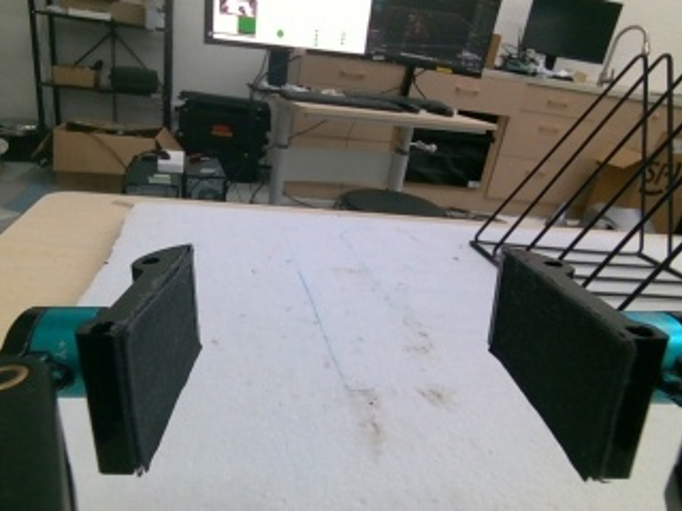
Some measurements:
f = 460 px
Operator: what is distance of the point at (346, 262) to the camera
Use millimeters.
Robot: Maybe 361 millimeters.
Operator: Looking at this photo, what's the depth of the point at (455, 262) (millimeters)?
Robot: Looks like 397 millimeters.
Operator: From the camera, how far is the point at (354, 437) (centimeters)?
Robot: The camera is 19.5 centimeters from the point at (354, 437).
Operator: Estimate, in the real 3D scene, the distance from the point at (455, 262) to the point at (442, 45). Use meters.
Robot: 1.793 meters or so.
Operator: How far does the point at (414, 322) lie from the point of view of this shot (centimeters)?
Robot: It's roughly 29.2 centimeters from the lens.
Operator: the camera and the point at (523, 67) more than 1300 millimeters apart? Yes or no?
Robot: yes
